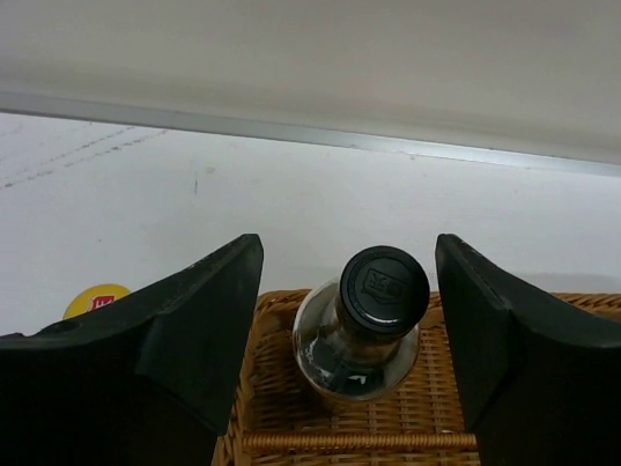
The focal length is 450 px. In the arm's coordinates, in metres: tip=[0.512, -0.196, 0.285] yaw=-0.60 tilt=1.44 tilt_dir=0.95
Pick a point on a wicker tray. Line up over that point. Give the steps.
Wicker tray: pixel (376, 437)
Going straight down, the gripper lands at: (344, 256)
Offset right in the image ≈ 0.045 m
Offset up in the image ≈ -0.044 m
Image right, in the arm's axes = (cos(yaw), sin(yaw)) = (cos(-0.60), sin(-0.60)) = (0.825, -0.565)
Image up, in the arm's axes = (-sin(yaw), cos(yaw)) = (0.565, 0.825)
Move = offset right × image right + offset up × image up = 0.045 × (0.825, -0.565) + (-0.044) × (0.565, 0.825) = (0.012, -0.062) m
New position = tip + move = (0.512, -0.196) + (0.012, -0.062) = (0.524, -0.258) m
Distance to move = √(0.012² + (-0.062)²) = 0.063 m
Lined up to begin with (within 0.02 m)? 0.063 ≥ 0.02, so no
